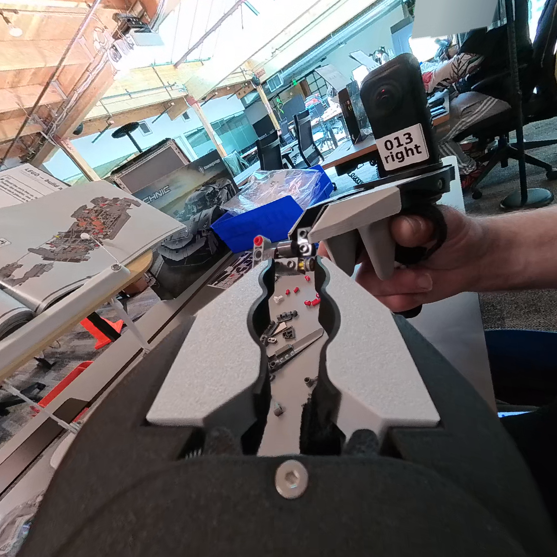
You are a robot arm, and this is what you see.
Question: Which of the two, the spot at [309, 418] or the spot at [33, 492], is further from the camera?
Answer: the spot at [33, 492]

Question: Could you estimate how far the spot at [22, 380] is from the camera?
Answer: ~3.538m

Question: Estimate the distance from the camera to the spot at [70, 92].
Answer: ~5.365m

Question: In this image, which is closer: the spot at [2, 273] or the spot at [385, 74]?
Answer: the spot at [385, 74]

